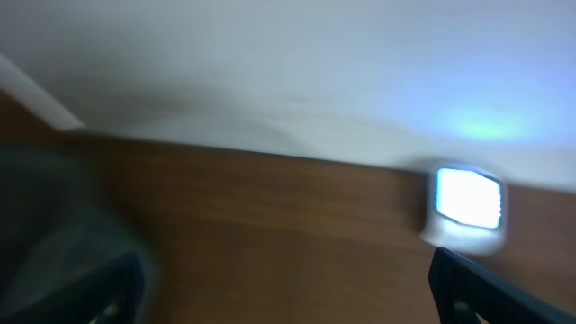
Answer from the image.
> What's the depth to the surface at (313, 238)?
The depth is 515mm.
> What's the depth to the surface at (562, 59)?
The depth is 349mm.
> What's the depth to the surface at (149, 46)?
The depth is 407mm.
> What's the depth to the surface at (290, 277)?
The depth is 486mm.
